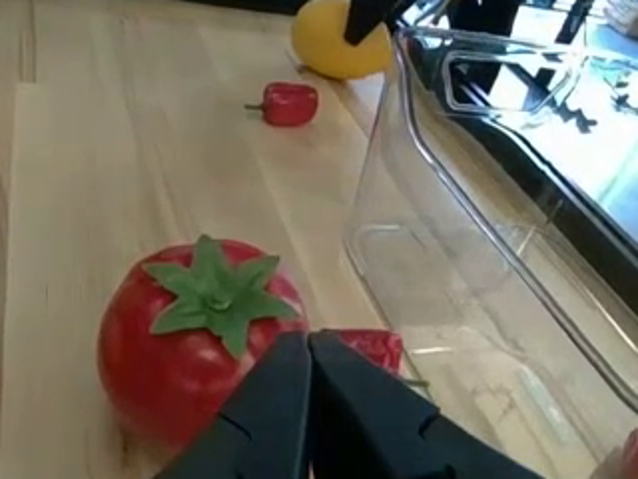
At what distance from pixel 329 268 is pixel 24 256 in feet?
0.468

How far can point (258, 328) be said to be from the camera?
0.191 m

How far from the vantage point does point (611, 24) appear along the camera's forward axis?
4.171 meters

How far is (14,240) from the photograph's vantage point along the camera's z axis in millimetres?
273

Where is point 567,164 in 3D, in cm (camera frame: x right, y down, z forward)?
(16.5, -5.0, 45.3)

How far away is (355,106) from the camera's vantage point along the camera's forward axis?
48.1 centimetres

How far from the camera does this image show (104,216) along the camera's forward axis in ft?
0.995

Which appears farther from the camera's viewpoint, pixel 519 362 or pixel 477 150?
pixel 477 150

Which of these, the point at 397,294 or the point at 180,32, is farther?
the point at 180,32

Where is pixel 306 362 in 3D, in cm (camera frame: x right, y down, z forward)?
(-0.2, 1.7, 9.1)

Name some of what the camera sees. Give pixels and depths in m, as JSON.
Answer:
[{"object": "red tomato", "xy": [194, 338], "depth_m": 0.184}]

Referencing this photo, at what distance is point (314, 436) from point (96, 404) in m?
0.161

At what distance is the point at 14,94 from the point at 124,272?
0.526ft

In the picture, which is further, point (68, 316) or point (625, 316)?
point (625, 316)

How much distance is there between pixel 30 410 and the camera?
0.697 feet

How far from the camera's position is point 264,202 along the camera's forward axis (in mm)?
351

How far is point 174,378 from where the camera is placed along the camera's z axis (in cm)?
18.2

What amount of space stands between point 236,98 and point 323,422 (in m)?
0.376
